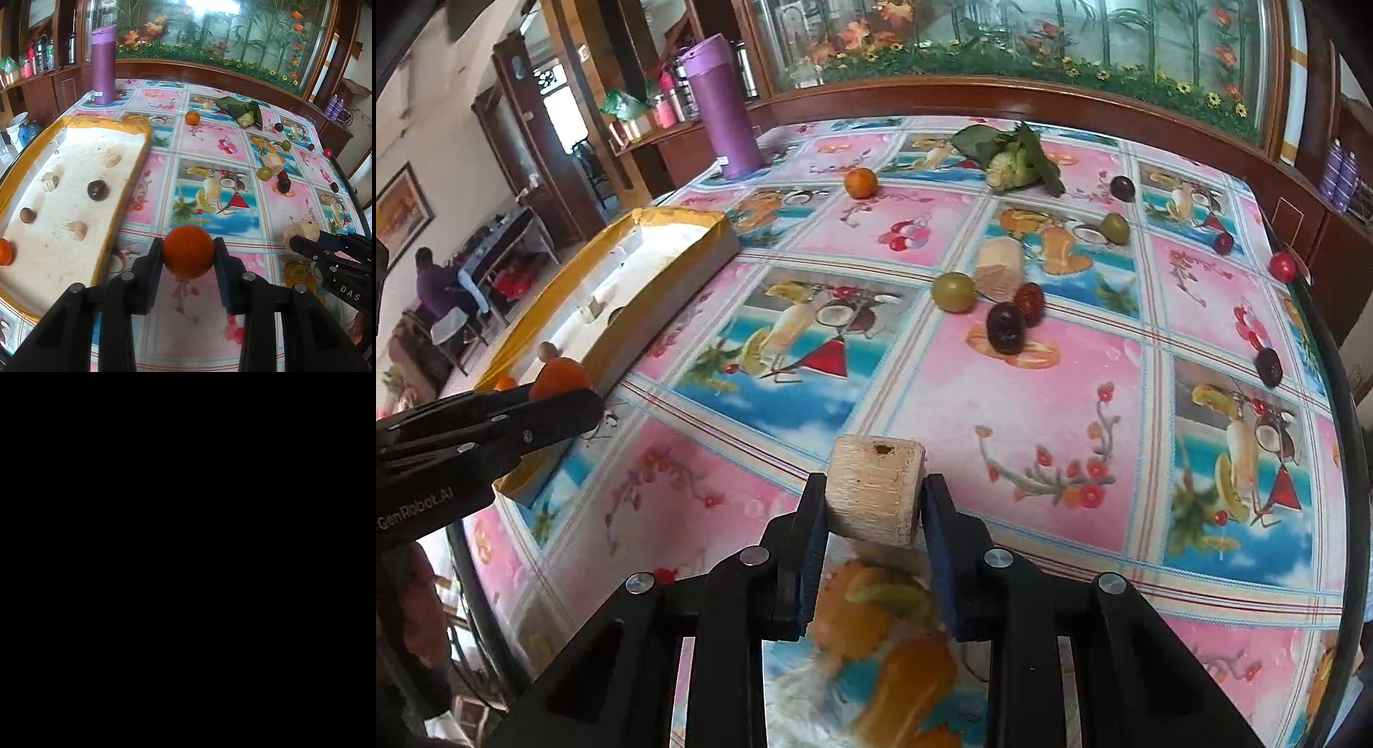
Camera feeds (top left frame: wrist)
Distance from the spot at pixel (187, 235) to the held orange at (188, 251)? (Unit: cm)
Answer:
1.0 cm
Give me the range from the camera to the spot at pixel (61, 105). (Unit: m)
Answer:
1.052 m
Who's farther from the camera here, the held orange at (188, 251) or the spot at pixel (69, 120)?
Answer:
the spot at pixel (69, 120)
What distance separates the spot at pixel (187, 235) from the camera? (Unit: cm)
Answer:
10.1 cm
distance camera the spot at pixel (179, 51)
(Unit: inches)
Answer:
38.2 in
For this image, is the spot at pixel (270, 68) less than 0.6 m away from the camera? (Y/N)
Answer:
N
